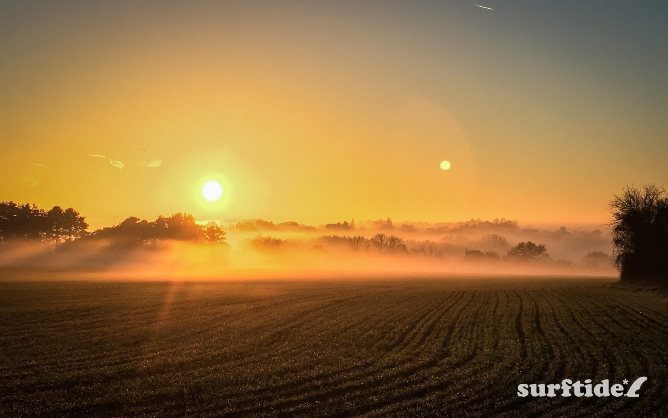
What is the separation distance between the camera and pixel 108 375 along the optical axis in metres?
18.6

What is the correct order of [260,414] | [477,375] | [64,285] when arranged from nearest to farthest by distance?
[260,414]
[477,375]
[64,285]

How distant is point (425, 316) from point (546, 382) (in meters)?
18.0

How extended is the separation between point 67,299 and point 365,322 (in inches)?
1213

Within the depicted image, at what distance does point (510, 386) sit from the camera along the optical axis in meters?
17.2

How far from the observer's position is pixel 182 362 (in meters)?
20.7

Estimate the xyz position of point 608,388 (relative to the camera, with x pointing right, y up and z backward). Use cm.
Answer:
(1046, -685, -1645)

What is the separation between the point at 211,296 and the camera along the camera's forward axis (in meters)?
48.9

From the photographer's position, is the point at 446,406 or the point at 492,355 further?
the point at 492,355

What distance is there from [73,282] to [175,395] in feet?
187

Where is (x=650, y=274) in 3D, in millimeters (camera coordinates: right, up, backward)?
(47330, -9778, -64625)

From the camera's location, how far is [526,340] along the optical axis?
25.5 m

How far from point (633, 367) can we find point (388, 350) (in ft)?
36.6

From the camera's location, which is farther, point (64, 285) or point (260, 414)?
point (64, 285)

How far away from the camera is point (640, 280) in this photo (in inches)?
2618

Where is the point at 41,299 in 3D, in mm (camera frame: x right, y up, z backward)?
(-28954, -8920, -42812)

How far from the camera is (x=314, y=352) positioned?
22.6m

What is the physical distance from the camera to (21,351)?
22.6 m

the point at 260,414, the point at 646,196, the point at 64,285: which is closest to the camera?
the point at 260,414

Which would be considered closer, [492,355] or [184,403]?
[184,403]

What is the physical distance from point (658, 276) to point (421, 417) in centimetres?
6509

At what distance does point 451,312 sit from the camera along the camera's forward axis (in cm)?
3772

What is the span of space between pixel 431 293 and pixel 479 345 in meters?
33.7
